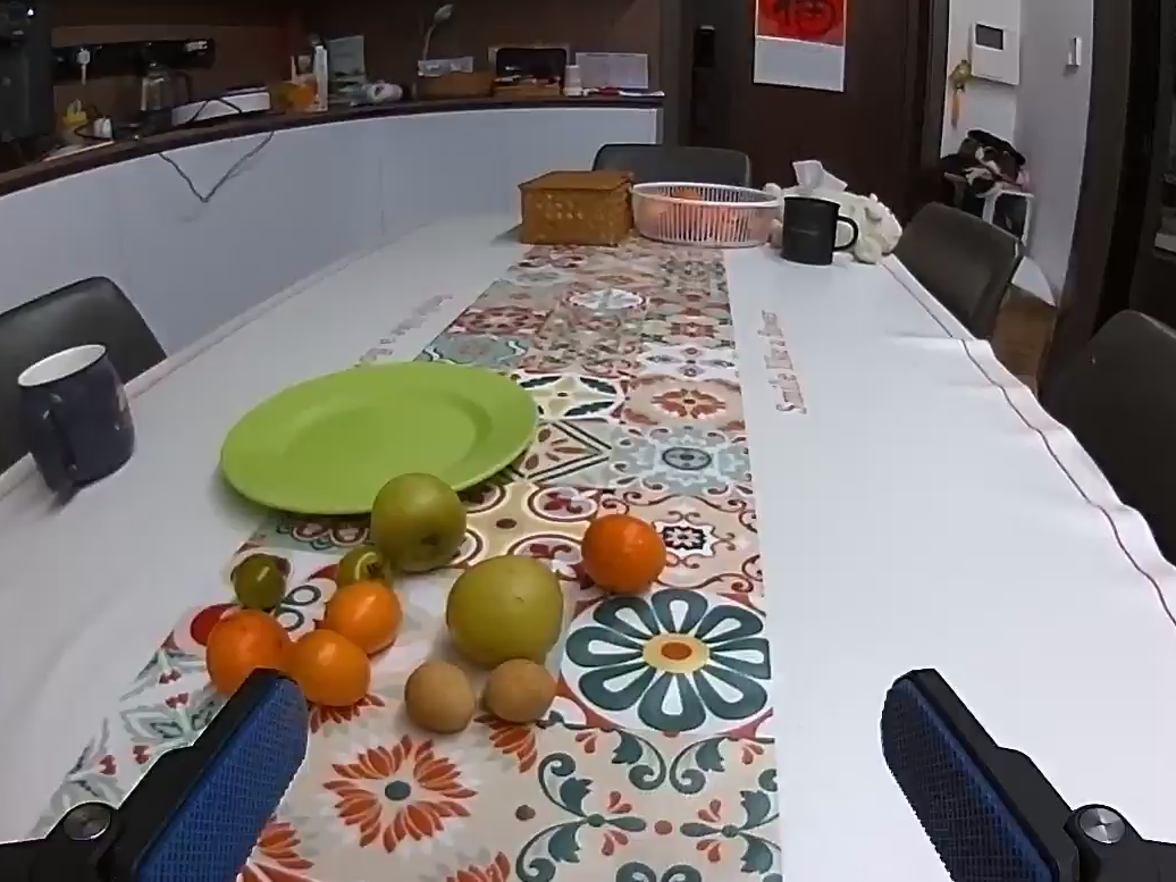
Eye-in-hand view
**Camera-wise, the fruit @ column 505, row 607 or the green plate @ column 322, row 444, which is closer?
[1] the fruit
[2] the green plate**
[1]

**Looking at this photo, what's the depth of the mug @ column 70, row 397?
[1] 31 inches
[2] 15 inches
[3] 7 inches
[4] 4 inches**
[2]

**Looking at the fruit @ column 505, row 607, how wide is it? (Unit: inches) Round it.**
2 inches

